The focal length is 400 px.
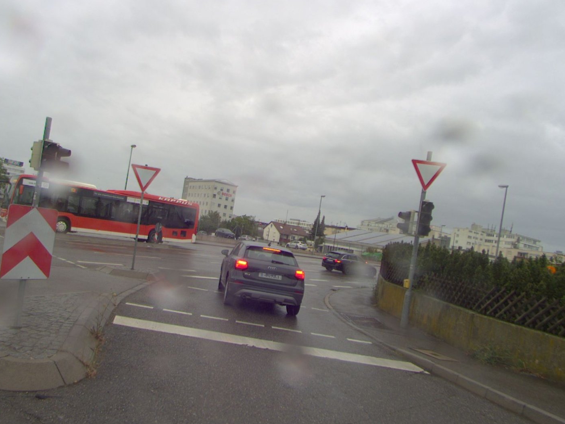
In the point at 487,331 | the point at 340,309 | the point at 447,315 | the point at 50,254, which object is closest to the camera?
the point at 50,254

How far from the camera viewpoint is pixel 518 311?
24.6 ft

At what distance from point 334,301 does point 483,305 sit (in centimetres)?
575

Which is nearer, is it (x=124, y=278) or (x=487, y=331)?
(x=487, y=331)

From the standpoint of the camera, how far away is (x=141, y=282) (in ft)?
33.4

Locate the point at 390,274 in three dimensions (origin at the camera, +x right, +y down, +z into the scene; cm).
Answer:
(335, 192, 1289)

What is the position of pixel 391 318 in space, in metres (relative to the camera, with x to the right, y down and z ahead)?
(3.08, 2.94, 11.62)

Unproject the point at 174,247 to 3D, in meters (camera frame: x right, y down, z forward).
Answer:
(-7.44, 2.35, 26.63)

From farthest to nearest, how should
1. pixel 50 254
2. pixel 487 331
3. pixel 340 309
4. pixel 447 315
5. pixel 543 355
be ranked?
pixel 340 309
pixel 447 315
pixel 487 331
pixel 543 355
pixel 50 254

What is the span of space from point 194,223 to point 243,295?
20.2 metres

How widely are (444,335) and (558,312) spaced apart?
2.32 metres

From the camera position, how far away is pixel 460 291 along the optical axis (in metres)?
9.29

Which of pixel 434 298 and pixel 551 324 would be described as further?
pixel 434 298

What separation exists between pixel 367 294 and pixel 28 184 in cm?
1821

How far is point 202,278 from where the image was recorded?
43.9 ft

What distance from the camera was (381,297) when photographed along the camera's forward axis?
13194 millimetres

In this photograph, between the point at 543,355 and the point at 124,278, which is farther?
the point at 124,278

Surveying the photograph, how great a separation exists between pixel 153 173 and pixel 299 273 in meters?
5.16

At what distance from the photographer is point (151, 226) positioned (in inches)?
1008

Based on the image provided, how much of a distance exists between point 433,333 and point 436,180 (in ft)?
11.7

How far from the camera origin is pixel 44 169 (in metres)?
7.66

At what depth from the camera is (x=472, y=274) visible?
9.07 m

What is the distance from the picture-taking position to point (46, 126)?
7.84 meters
